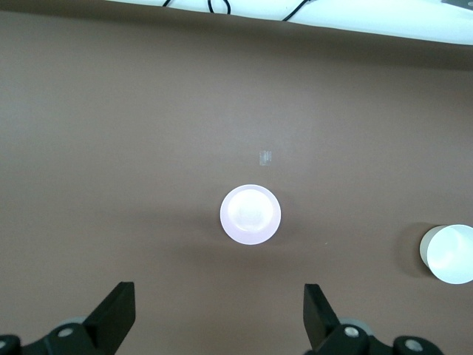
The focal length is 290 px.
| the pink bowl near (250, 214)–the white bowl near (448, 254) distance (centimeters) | 40.5 |
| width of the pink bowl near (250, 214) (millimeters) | 126 |
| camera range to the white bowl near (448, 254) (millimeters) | 569 |
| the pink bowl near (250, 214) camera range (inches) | 23.5 |
